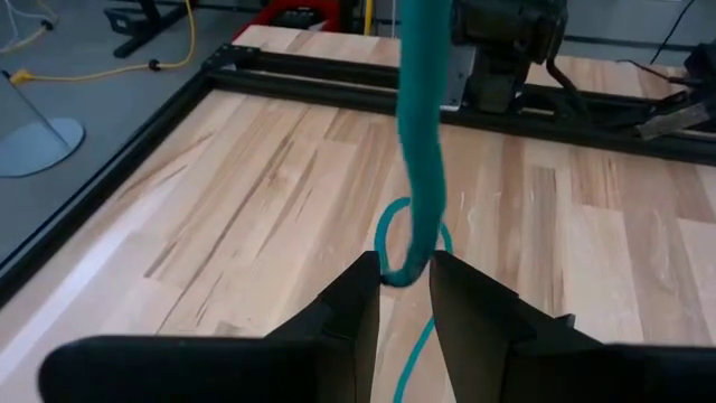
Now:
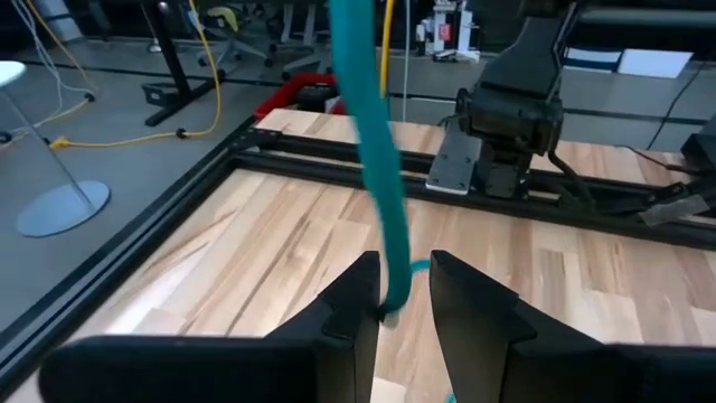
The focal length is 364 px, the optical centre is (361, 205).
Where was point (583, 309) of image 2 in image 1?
[572, 223]
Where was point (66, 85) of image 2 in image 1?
[18, 11]
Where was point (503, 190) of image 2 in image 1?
[497, 105]
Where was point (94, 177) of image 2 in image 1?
[65, 114]
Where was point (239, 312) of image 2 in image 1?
[223, 233]
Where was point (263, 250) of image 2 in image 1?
[245, 172]
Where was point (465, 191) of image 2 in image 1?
[457, 107]
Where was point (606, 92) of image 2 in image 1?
[610, 16]
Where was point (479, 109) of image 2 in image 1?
[475, 7]
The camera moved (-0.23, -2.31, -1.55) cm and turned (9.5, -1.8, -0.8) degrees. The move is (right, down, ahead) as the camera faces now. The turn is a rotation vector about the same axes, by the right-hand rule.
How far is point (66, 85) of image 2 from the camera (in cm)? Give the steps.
Match in image 1: (18, 11)
Lens distortion: small
With the camera's turn undone = (18, 11) rotated by (-9.5, 1.8, 0.8) degrees = (63, 83)
Shift in x = 63 - 66 = -3 px, too small to triangulate
Depth: about 307.3 cm
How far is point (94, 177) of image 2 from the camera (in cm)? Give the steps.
Match in image 1: (65, 114)
Lens distortion: small
With the camera's turn undone = (65, 114) rotated by (-9.5, 1.8, 0.8) degrees = (92, 174)
Shift in y = 174 - 177 = -3 px, too small to triangulate
Depth: about 200.3 cm
